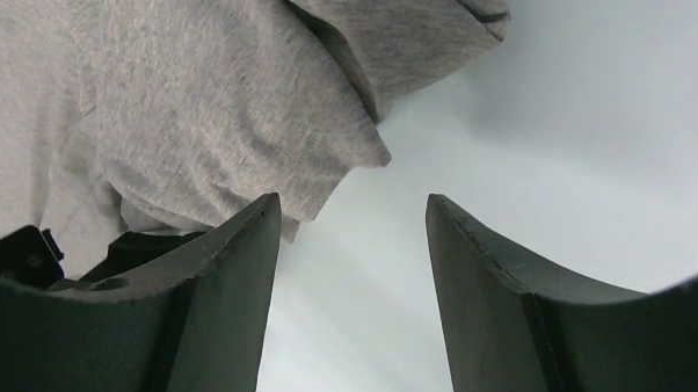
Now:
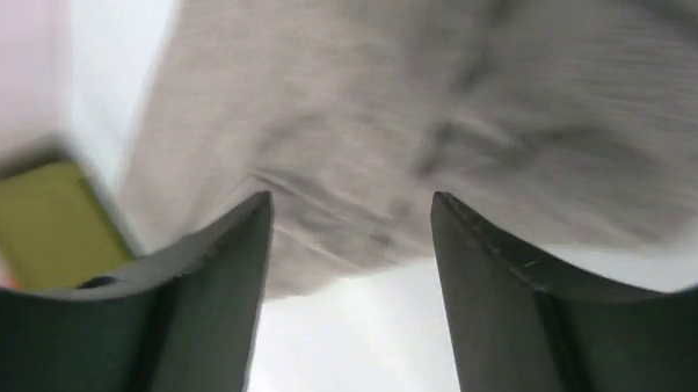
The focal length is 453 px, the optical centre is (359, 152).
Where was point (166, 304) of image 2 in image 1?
on the gripper
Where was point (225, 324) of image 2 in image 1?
on the gripper
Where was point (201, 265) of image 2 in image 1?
on the gripper
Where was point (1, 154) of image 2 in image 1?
out of view
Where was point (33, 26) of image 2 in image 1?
out of view
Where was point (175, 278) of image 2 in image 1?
on the gripper
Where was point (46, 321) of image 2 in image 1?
on the gripper
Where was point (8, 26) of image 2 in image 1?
out of view
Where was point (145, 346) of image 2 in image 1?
on the gripper
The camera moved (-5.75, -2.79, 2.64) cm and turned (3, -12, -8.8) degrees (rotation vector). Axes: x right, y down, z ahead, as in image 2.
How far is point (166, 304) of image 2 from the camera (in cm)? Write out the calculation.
In image 1: it moves with the camera, so can't triangulate
Depth by eye ~ 6.8 cm
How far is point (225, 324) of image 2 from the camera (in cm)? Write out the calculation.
In image 1: it moves with the camera, so can't triangulate
Depth by eye ~ 9.6 cm
